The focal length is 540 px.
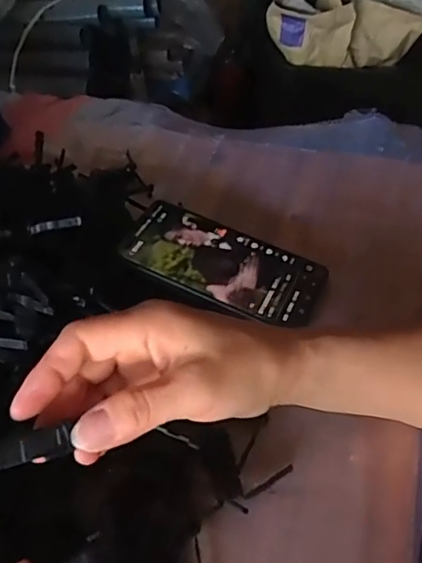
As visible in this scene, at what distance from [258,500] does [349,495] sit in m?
0.055

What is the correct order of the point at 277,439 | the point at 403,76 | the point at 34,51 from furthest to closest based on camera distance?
1. the point at 403,76
2. the point at 34,51
3. the point at 277,439

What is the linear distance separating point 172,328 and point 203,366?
0.081 ft

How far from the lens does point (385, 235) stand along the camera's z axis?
482 mm

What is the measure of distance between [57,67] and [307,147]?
17.30 inches

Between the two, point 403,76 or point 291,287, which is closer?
point 291,287

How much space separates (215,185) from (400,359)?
1.002 feet

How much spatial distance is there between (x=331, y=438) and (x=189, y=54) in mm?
1052

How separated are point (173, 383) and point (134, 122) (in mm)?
467

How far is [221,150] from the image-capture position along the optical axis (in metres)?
0.587

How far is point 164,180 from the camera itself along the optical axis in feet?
1.832

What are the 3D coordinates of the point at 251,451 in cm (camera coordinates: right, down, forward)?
(2.6, 10.8, 34.6)

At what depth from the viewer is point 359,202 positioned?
0.499m

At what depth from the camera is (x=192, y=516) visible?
0.322m

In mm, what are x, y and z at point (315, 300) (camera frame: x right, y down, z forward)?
(83, 15, 420)

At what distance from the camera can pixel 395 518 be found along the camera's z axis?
1.037 feet

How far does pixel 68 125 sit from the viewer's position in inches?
25.15

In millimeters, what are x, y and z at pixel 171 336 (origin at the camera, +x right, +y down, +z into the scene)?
(-18, 26, 257)

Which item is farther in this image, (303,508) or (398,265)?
(398,265)

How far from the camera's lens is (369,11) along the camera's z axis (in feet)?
3.558

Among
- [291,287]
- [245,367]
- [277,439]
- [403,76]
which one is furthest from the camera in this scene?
[403,76]

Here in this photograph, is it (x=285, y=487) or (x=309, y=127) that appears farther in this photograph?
(x=309, y=127)

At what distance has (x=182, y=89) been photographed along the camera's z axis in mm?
1168
